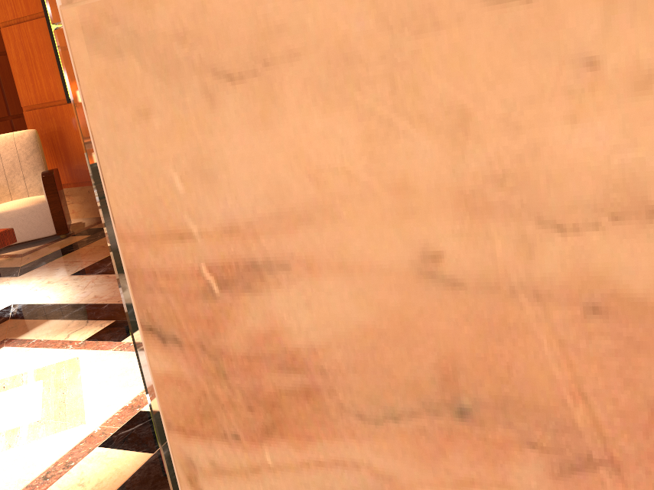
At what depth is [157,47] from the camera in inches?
10.0

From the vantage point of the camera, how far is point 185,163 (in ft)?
0.88

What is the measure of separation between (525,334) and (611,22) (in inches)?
4.1

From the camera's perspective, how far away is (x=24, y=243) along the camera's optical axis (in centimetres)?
597

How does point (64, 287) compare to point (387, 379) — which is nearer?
point (387, 379)

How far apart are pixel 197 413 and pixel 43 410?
266cm

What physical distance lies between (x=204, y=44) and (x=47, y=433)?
2.56 m

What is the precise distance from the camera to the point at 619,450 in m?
0.24

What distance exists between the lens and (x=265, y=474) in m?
0.30

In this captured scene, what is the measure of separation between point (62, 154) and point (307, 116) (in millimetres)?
6809

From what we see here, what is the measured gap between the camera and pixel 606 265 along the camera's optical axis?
0.71 ft

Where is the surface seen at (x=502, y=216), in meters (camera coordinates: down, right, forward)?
(-0.01, 0.06, 0.23)

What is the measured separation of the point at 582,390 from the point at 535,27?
12cm

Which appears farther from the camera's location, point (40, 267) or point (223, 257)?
point (40, 267)

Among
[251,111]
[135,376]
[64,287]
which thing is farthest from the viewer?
[64,287]

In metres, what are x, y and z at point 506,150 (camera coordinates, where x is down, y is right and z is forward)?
(-0.03, 0.06, 0.22)

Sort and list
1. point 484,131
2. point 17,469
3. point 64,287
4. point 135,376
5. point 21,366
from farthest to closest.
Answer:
point 64,287 → point 21,366 → point 135,376 → point 17,469 → point 484,131

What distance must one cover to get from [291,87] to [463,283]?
3.6 inches

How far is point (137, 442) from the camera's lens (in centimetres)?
231

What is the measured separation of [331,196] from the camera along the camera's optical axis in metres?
0.25

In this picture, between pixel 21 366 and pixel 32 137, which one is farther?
pixel 32 137

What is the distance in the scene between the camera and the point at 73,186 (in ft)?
21.6

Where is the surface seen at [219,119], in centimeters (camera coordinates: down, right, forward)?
(-5, -4, 26)
